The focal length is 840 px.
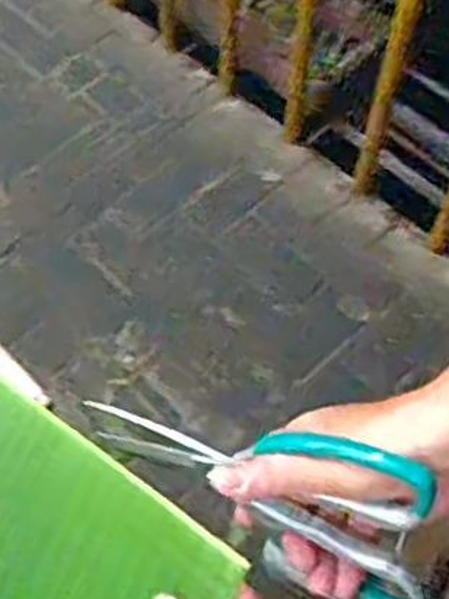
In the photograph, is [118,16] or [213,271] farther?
[118,16]

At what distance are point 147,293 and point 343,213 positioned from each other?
0.414 metres

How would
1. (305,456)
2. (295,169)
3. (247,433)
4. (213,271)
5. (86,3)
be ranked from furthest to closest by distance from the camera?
(86,3), (295,169), (213,271), (247,433), (305,456)

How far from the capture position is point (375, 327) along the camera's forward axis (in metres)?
1.542

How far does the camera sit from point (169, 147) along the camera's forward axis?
5.688 ft

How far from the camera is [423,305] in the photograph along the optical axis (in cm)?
158.5

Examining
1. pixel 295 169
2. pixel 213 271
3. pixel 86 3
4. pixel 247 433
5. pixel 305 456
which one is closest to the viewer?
pixel 305 456

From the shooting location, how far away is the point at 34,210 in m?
1.657

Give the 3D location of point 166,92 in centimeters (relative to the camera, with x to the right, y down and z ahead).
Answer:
(-12.1, -43.9, 174.9)

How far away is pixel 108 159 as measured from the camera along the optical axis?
1.715 m

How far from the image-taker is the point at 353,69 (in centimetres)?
166.0

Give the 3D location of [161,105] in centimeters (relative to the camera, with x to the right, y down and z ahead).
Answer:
(-13.3, -40.8, 173.8)

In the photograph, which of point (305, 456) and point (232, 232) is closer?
point (305, 456)

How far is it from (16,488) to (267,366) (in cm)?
93.3

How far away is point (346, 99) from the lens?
168.8 centimetres

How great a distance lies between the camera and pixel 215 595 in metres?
0.568

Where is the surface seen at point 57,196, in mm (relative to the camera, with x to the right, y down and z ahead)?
(-339, -210, 1677)

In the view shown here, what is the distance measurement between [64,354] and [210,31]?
0.792 meters

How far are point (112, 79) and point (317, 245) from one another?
562 millimetres

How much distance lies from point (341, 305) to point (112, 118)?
612 mm

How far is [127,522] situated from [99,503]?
0.075 feet

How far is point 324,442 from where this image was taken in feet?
1.400

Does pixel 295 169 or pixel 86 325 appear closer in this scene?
pixel 86 325
